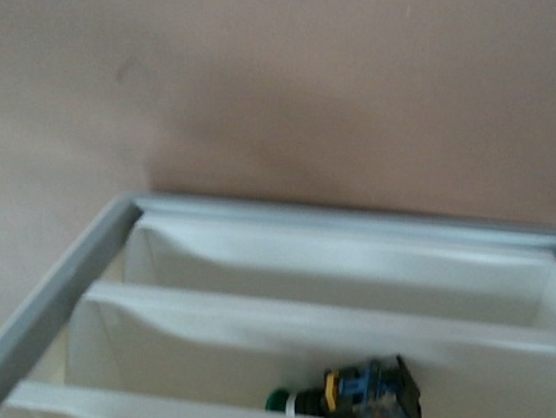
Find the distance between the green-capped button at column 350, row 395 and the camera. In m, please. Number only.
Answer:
0.259
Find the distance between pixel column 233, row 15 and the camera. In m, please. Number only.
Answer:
0.282
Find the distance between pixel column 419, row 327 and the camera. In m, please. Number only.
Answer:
0.255
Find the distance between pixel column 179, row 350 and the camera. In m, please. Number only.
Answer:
0.297
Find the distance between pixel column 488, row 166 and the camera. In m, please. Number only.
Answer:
0.290
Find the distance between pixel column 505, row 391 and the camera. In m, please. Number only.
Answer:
0.254
